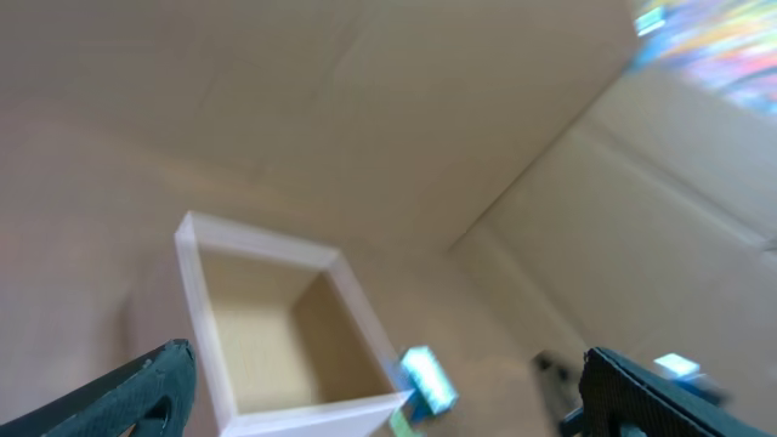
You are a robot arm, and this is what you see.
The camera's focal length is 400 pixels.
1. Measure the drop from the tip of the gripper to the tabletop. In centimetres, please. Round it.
The tips are 27 cm up.
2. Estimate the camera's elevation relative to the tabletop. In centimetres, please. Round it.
The camera is at 32 cm.
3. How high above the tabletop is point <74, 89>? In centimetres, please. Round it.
It's 4 cm up.
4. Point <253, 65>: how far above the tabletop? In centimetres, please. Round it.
It's 19 cm up.
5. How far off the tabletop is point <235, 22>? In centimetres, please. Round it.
Its height is 22 cm.
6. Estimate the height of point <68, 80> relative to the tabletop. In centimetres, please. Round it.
Its height is 5 cm.
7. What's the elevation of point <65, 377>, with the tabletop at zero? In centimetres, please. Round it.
Its height is 0 cm.
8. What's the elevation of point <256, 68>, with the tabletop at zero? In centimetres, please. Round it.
It's 18 cm up.
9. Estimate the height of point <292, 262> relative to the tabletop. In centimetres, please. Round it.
It's 8 cm up.
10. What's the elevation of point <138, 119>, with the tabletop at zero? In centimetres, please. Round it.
It's 3 cm up.
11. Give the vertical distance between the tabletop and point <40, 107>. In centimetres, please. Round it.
Its height is 0 cm.
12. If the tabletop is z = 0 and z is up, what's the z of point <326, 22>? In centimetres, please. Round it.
Its height is 30 cm.
